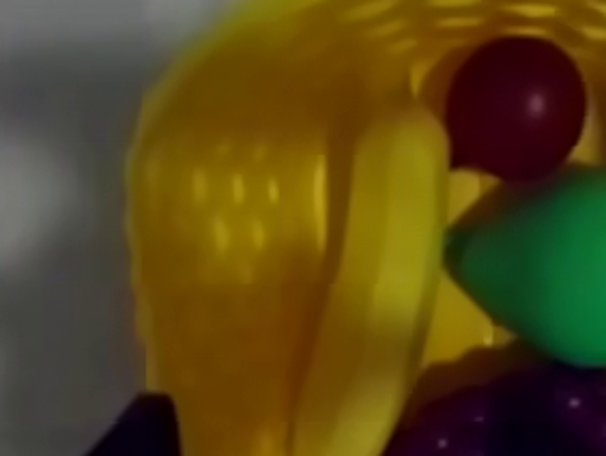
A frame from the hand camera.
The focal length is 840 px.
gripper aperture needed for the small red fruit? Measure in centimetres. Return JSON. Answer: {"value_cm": 4.9}
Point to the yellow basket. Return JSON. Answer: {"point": [215, 229]}
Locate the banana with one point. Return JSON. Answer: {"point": [370, 306]}
